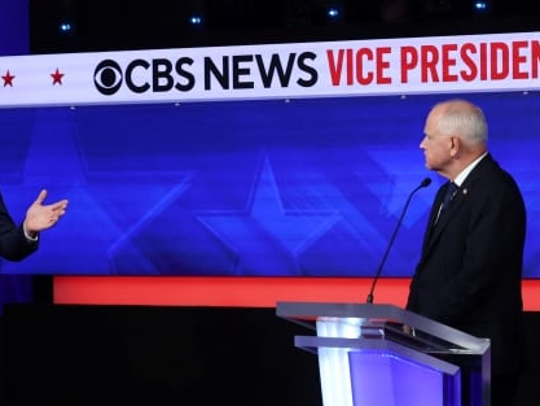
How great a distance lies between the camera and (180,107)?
10.6 m

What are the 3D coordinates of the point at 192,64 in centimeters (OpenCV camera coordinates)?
(-30, -54, 1053)

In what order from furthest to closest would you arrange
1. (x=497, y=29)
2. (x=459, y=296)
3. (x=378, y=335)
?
1. (x=497, y=29)
2. (x=459, y=296)
3. (x=378, y=335)

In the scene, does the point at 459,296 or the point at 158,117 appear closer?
the point at 459,296

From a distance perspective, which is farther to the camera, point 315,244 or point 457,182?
point 315,244

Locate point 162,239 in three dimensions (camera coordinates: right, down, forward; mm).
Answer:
(-422, 143, 10643)

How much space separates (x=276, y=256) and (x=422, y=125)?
78cm

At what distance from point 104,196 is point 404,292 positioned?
1396mm

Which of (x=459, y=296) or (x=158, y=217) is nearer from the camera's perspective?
(x=459, y=296)

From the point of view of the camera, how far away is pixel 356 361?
20.0ft

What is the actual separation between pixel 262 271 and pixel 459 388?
4.30 m

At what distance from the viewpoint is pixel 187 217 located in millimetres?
10606

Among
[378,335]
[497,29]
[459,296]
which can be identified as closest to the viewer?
[378,335]

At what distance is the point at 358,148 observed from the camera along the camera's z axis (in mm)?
10256

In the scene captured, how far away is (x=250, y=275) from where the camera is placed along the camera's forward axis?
34.3ft

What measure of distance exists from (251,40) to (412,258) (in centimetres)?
118

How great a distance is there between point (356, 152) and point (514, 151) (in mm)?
700

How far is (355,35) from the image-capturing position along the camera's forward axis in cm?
1024

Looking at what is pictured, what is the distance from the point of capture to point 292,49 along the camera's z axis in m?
10.3

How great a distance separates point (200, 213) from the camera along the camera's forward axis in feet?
34.7

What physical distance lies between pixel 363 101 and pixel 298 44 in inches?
13.0

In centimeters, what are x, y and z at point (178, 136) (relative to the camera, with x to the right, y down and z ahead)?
(-36, -26, 1065)

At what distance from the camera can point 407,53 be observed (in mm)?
10040
